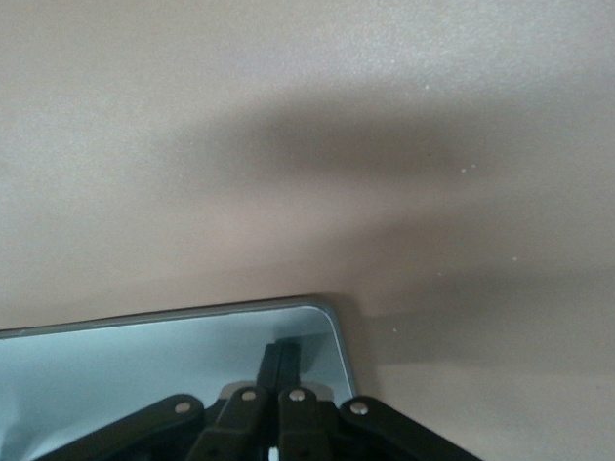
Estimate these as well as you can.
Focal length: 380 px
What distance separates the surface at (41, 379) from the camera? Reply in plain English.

The surface at (41, 379) sits about 21.6 cm away.

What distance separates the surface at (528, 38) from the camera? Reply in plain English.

The surface at (528, 38) sits about 11.5 cm away.

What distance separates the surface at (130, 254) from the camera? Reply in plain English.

The surface at (130, 254) sits about 17.9 cm away.

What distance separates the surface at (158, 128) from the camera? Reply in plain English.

The surface at (158, 128) sits about 15.4 cm away.

